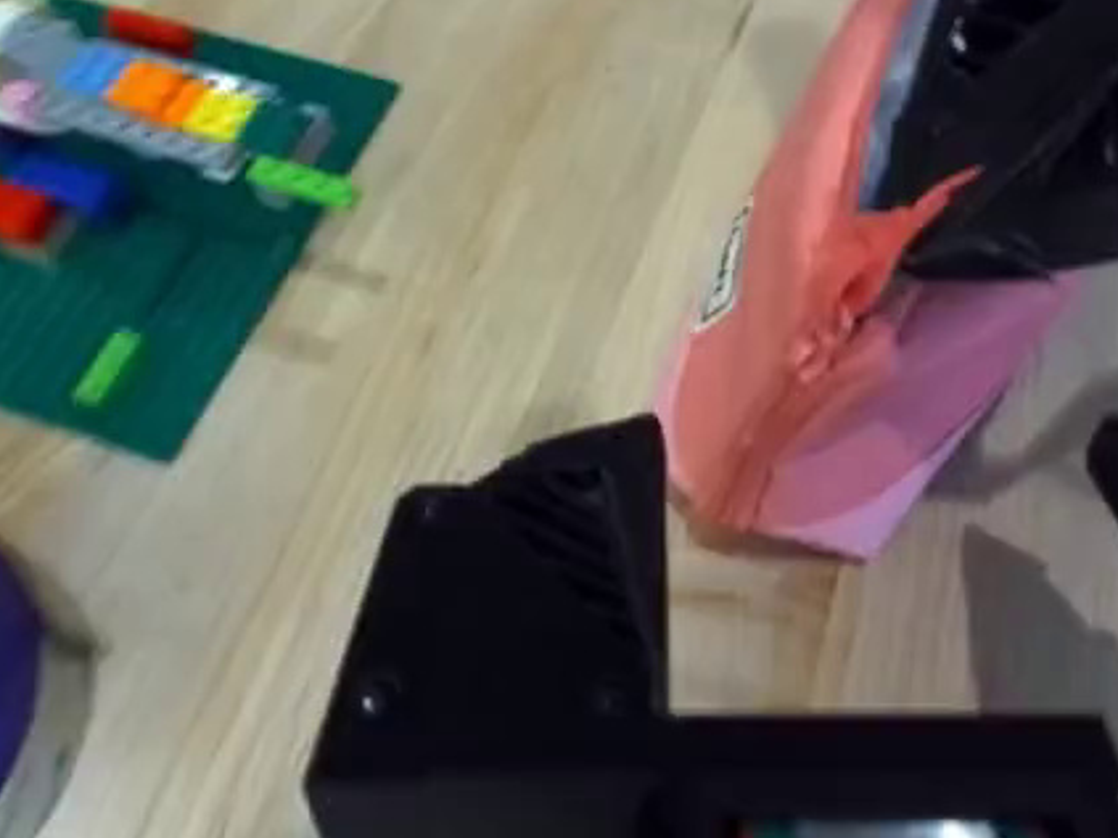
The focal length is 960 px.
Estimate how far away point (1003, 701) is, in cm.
26.4
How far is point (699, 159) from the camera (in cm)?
35.0
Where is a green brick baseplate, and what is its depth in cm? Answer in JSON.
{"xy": [114, 360], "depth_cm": 29.4}
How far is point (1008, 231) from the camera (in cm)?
16.7
